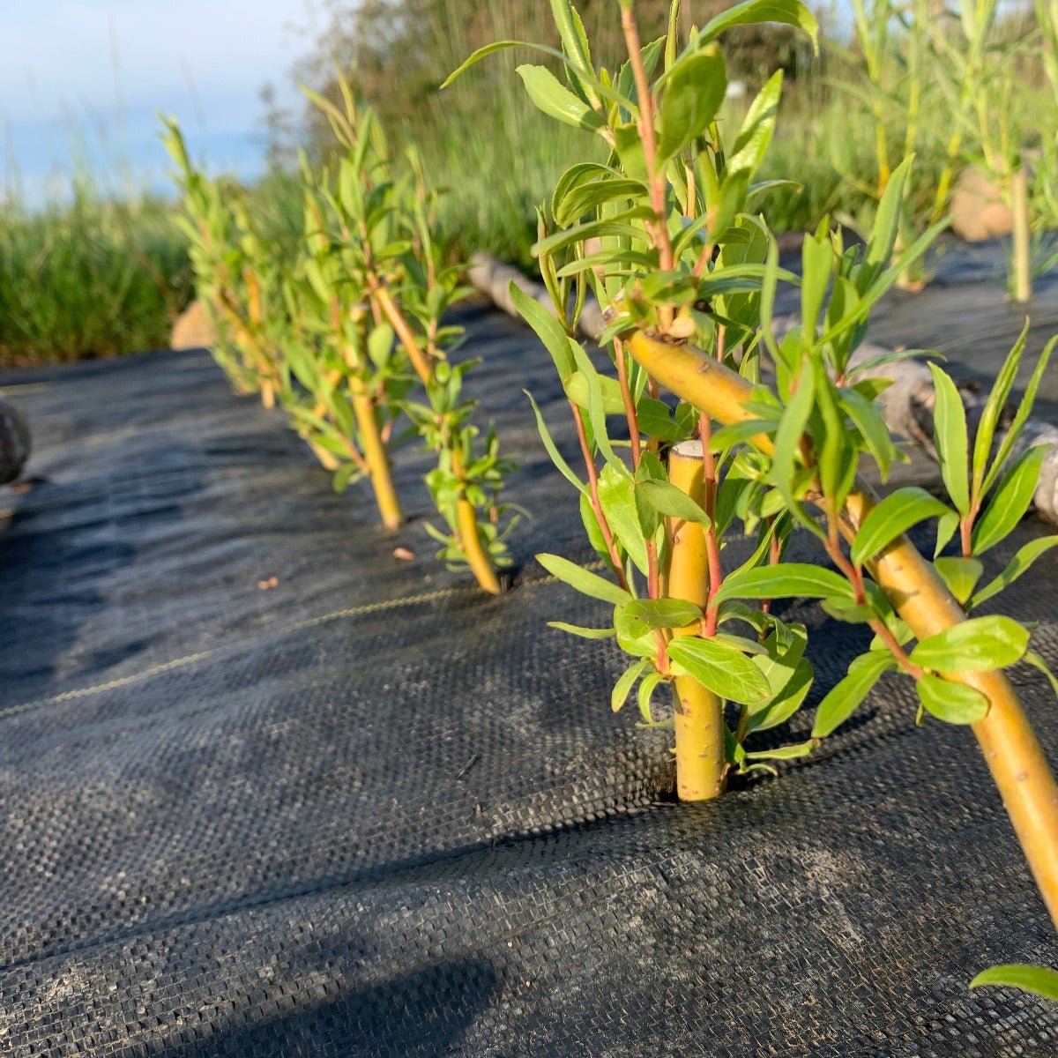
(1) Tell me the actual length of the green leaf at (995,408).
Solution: About 5.2 cm
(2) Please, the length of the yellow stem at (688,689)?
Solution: About 13.1 cm
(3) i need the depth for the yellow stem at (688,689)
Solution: About 54.3 cm
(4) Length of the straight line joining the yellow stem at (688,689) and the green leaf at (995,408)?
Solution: About 16.1 cm
